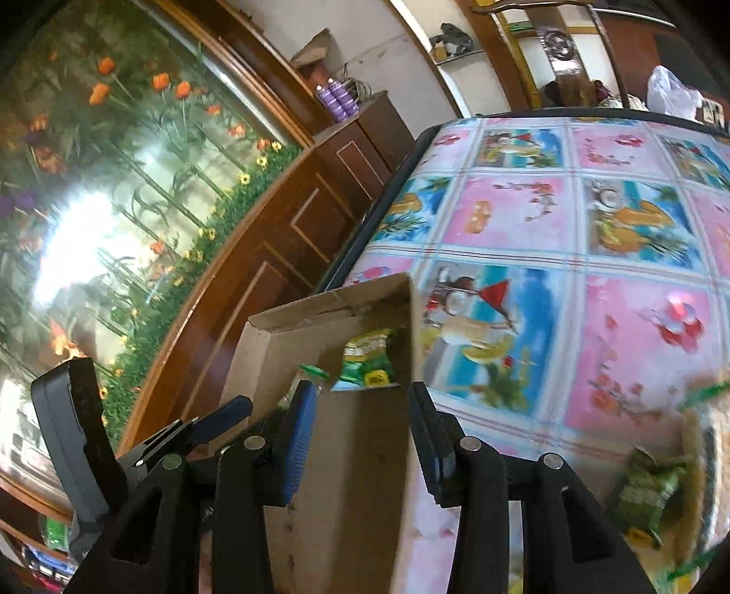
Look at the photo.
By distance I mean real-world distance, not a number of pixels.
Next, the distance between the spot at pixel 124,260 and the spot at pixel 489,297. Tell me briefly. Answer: approx 39.4 inches
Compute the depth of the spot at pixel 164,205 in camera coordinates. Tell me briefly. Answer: Around 30.6 inches.
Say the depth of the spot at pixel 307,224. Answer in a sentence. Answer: It's 45.2 inches away.
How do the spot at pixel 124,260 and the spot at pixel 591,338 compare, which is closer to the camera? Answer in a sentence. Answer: I'd say the spot at pixel 591,338.
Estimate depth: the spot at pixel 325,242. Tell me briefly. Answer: Around 48.6 inches.
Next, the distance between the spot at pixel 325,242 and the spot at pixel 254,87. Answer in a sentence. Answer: It comes to 31.2 inches.
